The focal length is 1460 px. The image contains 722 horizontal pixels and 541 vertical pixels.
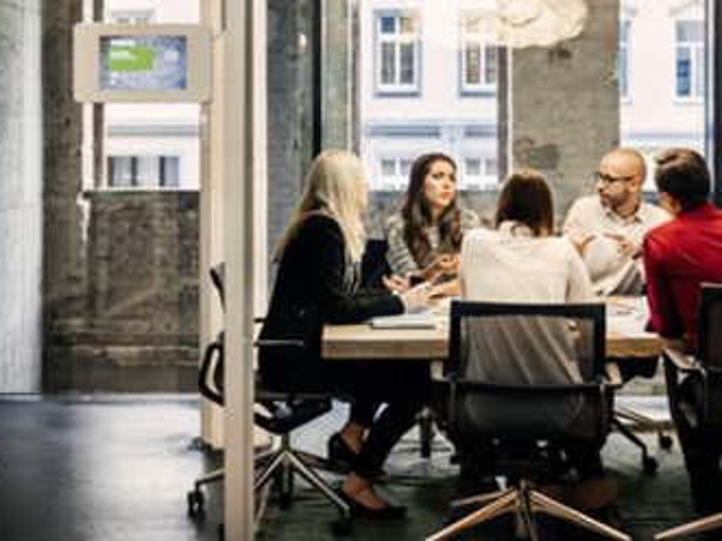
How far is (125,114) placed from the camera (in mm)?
7123

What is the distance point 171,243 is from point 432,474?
2073 mm

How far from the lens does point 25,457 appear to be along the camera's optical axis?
20.3 feet

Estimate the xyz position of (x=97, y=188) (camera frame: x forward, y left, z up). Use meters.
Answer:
(7.31, 1.32, 0.41)

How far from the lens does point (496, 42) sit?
8656 mm

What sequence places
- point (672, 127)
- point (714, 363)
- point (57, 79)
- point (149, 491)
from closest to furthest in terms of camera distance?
point (714, 363)
point (149, 491)
point (57, 79)
point (672, 127)

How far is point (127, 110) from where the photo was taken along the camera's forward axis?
707cm

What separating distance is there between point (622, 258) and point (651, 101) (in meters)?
2.68

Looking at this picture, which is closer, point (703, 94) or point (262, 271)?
point (262, 271)

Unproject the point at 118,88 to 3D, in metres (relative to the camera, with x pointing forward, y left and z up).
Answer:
(3.88, 0.64, 0.48)

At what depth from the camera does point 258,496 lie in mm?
5329

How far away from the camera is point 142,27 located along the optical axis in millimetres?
3874

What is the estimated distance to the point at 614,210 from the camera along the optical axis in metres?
6.81

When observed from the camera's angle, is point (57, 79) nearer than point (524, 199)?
No

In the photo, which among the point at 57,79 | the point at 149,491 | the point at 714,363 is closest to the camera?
the point at 714,363

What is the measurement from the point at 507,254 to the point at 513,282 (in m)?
0.10

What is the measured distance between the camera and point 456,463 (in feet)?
19.8

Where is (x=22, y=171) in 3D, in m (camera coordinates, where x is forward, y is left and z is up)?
(7.17, 1.66, 0.49)

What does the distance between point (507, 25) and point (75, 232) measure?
2.94 metres

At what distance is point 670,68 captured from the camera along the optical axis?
8822 mm

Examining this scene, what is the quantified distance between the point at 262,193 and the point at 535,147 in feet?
8.80

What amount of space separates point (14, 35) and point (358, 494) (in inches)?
124

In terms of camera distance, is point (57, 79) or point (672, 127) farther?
point (672, 127)
